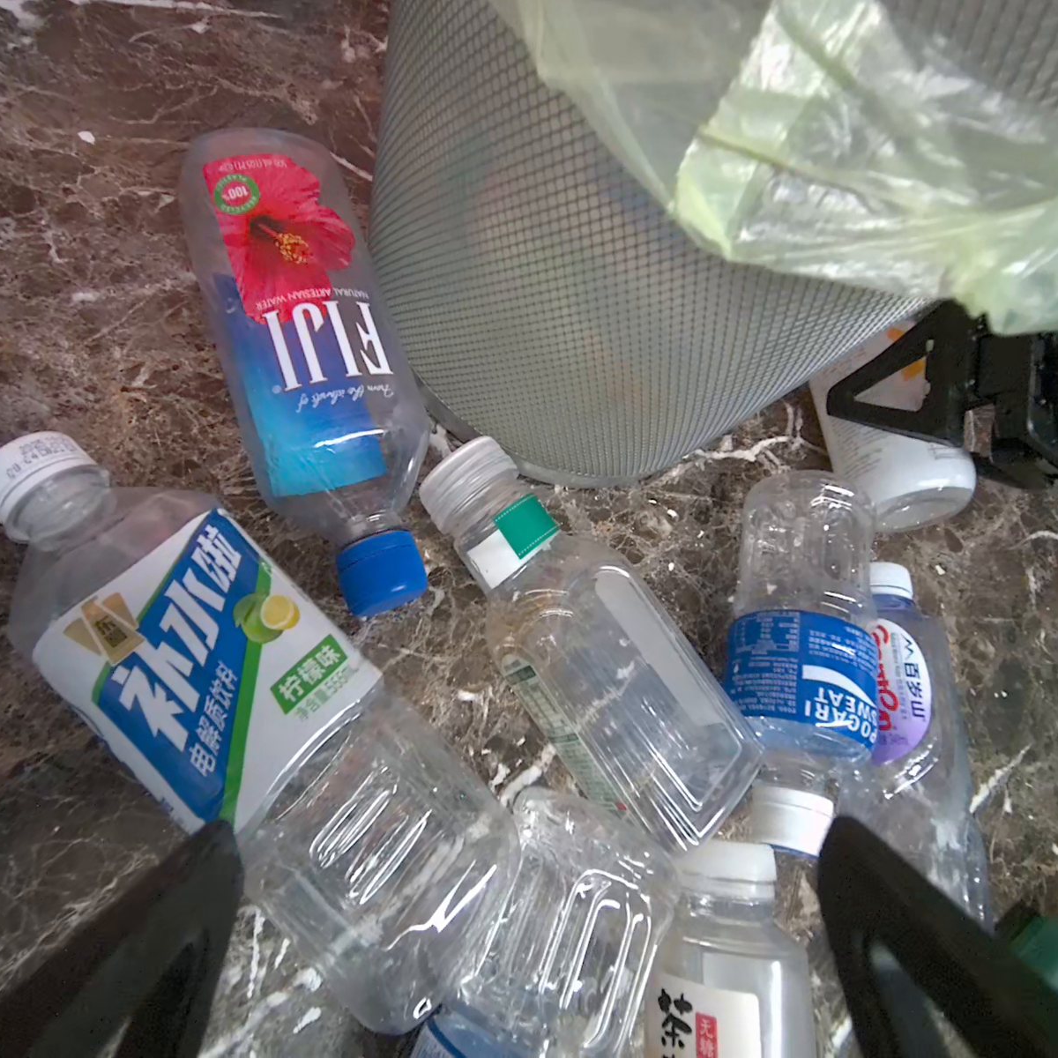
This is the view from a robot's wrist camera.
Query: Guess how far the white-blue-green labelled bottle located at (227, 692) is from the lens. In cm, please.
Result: 16.3 cm
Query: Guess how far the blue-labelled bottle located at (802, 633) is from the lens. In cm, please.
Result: 25.6 cm
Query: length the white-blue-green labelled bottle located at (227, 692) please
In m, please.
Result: 0.201 m
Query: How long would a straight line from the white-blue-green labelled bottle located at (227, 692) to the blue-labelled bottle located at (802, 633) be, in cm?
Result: 22.2 cm
